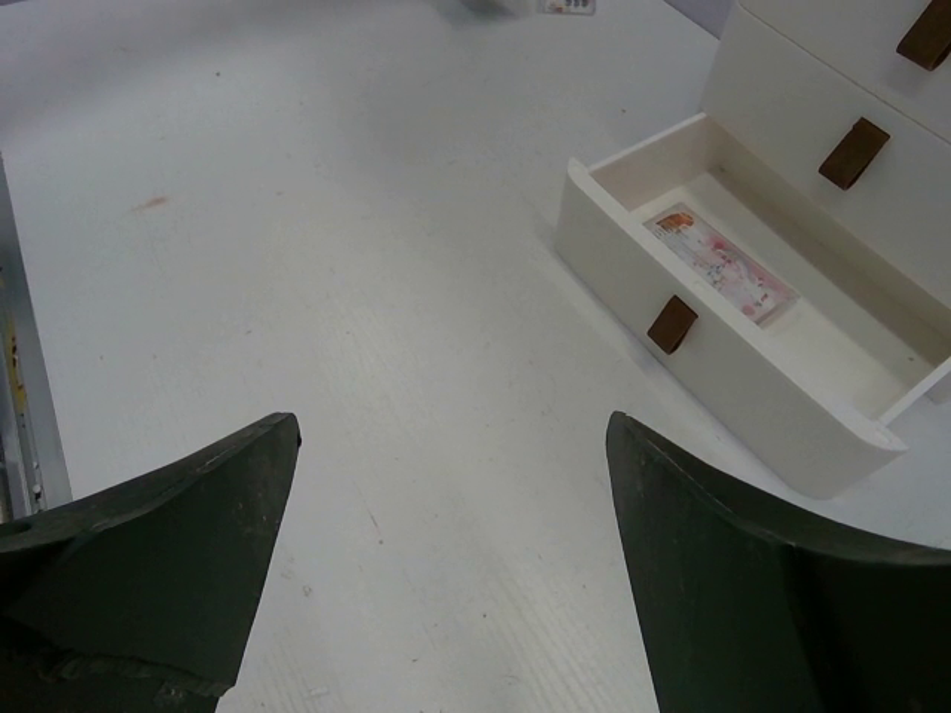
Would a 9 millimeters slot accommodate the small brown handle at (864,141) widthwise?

No

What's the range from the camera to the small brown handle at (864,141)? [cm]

33.4 centimeters

